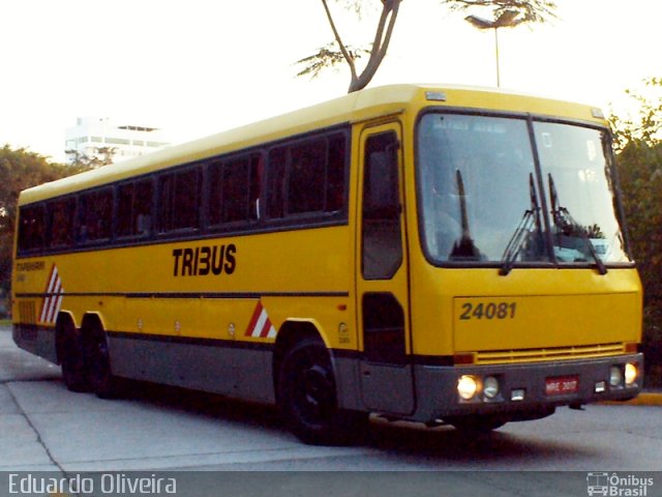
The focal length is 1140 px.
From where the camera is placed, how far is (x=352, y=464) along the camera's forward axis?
9445 mm

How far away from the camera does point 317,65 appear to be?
23203 millimetres

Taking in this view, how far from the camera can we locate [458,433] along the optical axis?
11.7m

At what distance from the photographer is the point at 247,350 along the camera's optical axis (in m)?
11.6

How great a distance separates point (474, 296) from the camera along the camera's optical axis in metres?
9.01

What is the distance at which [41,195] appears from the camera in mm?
18625

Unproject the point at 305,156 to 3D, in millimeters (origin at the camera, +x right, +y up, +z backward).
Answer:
(-241, 872, -10852)

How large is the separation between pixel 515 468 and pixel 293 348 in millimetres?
2562

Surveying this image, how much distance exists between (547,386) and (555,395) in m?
0.12

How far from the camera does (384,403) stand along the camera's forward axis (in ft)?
30.8

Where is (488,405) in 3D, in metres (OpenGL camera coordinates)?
(1.24, -1.23, -8.94)

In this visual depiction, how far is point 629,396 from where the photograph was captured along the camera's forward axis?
9844mm

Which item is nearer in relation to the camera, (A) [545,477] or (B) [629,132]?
(A) [545,477]

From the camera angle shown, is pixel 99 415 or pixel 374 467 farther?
pixel 99 415

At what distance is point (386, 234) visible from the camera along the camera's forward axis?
948cm

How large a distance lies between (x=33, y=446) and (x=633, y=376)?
551cm

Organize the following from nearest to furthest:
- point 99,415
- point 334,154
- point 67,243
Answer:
1. point 334,154
2. point 99,415
3. point 67,243

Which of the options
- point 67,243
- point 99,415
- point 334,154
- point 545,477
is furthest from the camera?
point 67,243

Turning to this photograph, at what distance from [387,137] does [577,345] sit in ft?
7.75

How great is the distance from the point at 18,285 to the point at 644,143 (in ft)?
34.9

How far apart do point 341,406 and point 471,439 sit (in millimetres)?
1771

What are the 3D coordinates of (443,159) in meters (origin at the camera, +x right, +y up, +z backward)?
(0.92, 0.72, -9.33)
